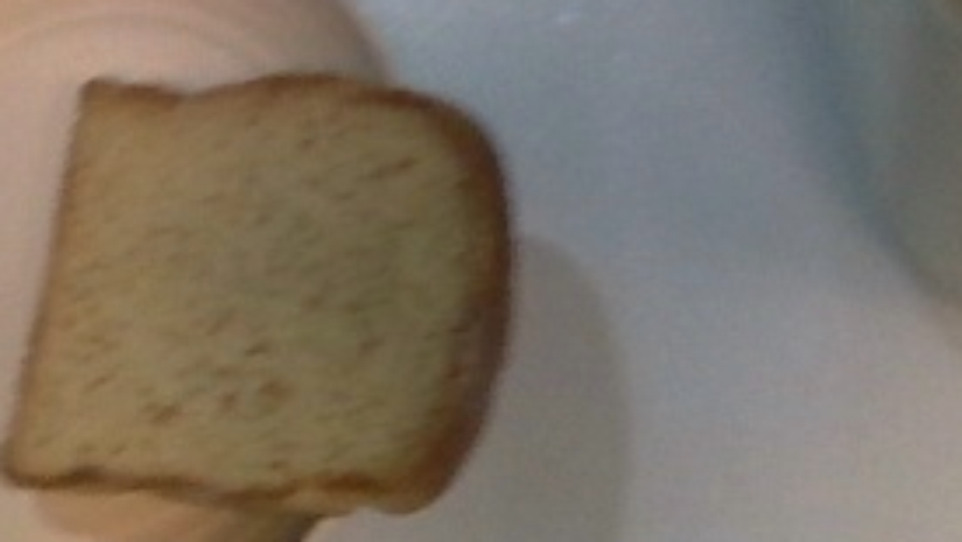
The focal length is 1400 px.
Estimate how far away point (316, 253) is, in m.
0.342
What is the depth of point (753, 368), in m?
0.358
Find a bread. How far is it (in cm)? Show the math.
Location: (267, 330)
Edges: (243, 503), (288, 75)
Size in pixels = sqrt((288 - 243)**2 + (503 - 75)**2) = 430 px
True size ~ 10.8 cm
Distance = focal length * true size / size in pixels = 1400 * 10.8 / 430 = 35.2 cm
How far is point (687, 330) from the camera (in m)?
0.365
